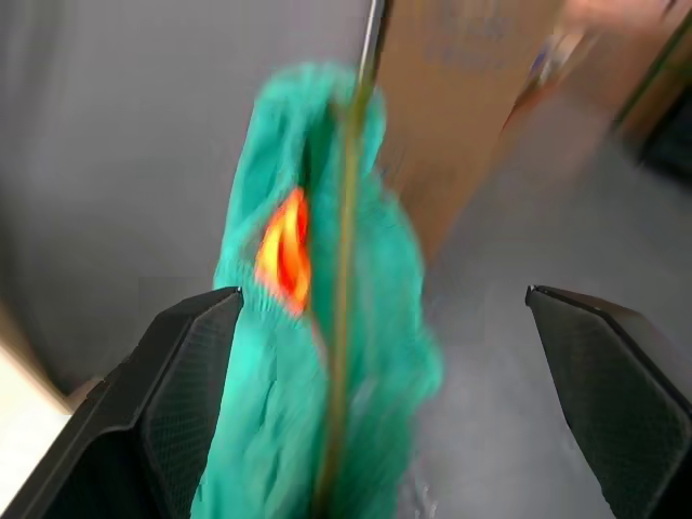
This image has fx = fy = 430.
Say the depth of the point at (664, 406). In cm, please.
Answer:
6.2 cm
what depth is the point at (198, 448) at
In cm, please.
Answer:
7.8 cm
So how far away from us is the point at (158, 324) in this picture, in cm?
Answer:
7.9 cm
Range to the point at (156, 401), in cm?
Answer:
6.3 cm
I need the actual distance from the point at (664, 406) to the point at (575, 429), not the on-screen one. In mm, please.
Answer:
31 mm
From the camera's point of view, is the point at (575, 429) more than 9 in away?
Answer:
no
